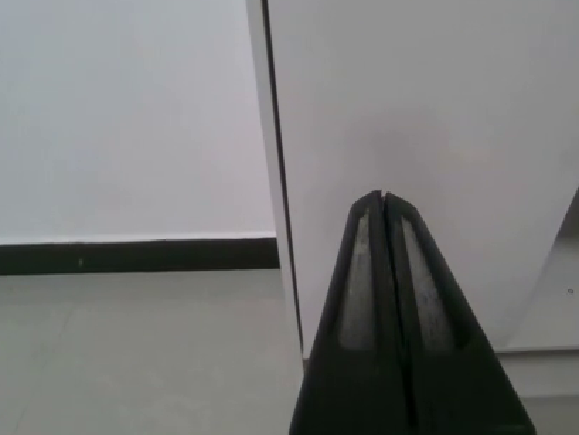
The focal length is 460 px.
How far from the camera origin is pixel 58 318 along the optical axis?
74.5 centimetres

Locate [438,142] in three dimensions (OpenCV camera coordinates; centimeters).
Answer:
(10.1, -5.1, 30.6)

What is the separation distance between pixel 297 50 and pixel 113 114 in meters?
0.413

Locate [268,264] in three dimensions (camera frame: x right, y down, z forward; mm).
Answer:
(-32, 76, 764)

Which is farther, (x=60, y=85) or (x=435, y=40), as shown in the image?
(x=60, y=85)

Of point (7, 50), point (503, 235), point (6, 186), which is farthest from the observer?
point (6, 186)

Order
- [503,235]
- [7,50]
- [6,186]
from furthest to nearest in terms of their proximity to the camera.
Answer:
1. [6,186]
2. [7,50]
3. [503,235]

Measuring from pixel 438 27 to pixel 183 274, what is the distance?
2.033ft

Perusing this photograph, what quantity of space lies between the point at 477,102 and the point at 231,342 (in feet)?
1.687

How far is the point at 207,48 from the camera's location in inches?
21.62

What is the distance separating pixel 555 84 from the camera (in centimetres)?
27.6

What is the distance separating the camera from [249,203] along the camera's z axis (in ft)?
2.291

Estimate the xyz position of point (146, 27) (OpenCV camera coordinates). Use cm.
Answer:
(-15.6, -20.9, 54.0)

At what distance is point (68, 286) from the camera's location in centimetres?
78.9

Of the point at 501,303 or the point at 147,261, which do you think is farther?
the point at 147,261

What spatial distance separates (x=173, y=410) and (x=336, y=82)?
0.508 m

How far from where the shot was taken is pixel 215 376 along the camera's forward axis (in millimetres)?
649

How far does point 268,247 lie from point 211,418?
259mm

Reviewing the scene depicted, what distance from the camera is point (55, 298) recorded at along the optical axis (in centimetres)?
77.3

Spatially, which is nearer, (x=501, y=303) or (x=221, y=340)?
(x=501, y=303)

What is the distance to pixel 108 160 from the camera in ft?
2.178

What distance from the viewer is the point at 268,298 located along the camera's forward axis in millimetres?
734

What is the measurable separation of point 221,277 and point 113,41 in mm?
376
